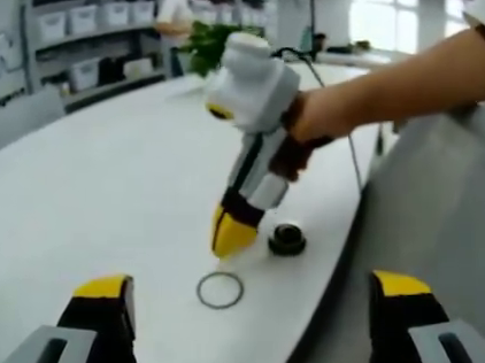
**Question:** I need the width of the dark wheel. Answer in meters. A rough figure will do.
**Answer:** 0.04 meters

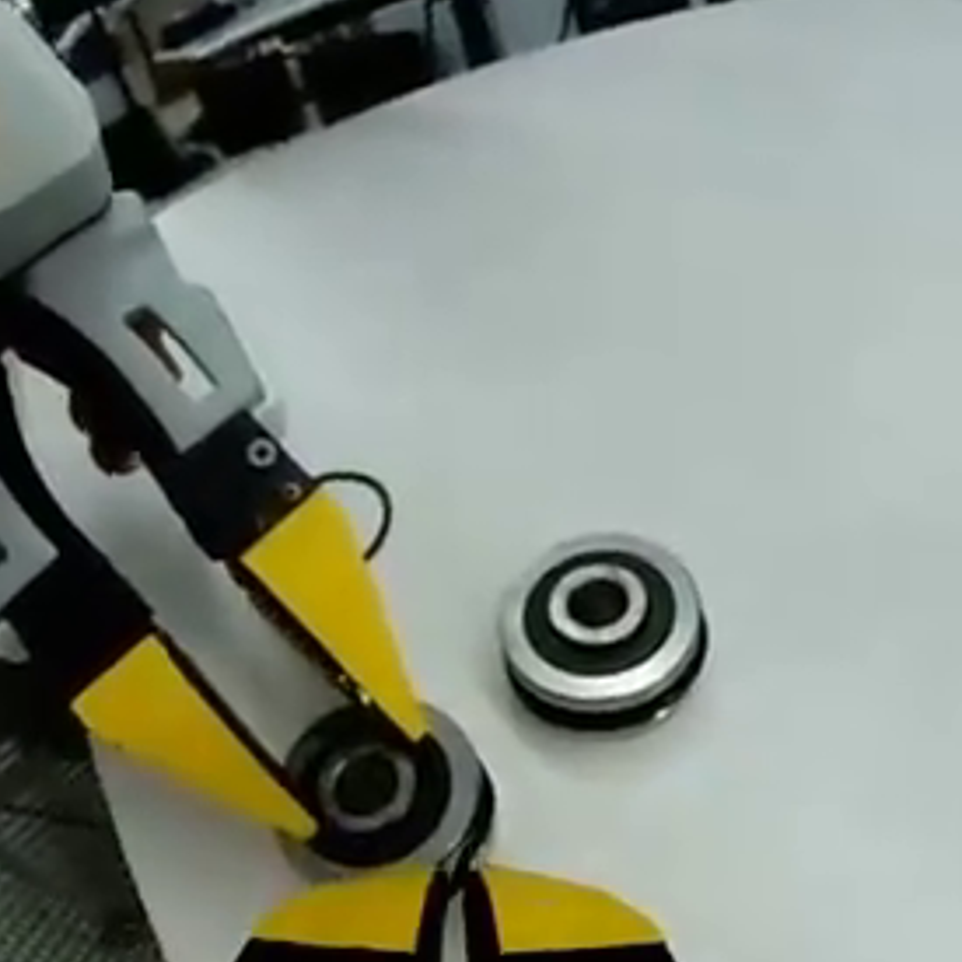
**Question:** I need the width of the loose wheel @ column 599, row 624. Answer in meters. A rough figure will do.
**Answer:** 0.04 meters

